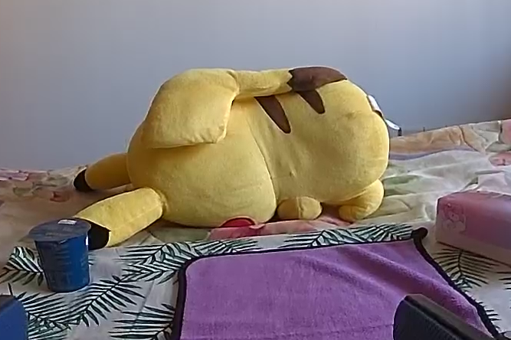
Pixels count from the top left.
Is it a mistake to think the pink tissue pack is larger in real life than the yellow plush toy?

yes

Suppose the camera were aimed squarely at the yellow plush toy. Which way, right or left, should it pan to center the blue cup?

left

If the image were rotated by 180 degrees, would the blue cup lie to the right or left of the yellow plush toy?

right

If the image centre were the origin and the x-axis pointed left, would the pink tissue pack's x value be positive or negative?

negative

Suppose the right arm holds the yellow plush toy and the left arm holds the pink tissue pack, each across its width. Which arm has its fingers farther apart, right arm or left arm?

right arm

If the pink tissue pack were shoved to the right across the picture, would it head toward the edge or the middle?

the edge

